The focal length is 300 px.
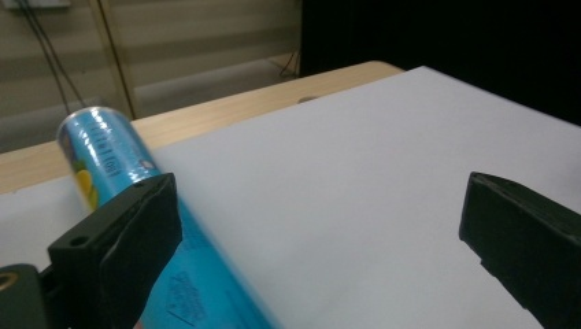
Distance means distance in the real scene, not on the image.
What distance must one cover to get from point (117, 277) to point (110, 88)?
4.624 feet

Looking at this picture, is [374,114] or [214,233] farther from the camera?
[374,114]

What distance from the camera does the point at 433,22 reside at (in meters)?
0.850

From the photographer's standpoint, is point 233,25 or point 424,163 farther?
point 233,25

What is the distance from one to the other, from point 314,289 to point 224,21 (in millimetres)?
1510

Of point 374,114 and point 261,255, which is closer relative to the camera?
point 261,255

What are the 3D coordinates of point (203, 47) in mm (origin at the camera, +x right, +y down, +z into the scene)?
(-424, -571, 1440)

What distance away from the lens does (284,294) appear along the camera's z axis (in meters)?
0.195

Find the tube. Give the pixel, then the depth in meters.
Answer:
[202,273], 0.158 meters

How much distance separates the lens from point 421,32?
889 mm

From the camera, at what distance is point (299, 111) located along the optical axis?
1.256ft

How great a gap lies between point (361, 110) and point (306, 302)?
0.907ft

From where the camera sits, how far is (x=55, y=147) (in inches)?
12.85

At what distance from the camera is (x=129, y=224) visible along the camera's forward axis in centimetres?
6.7

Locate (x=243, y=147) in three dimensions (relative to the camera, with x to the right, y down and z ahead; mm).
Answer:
(-50, -18, 315)

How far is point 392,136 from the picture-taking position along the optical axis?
13.99 inches

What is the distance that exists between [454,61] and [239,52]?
110.8 centimetres

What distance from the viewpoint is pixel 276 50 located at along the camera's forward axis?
1.775 metres
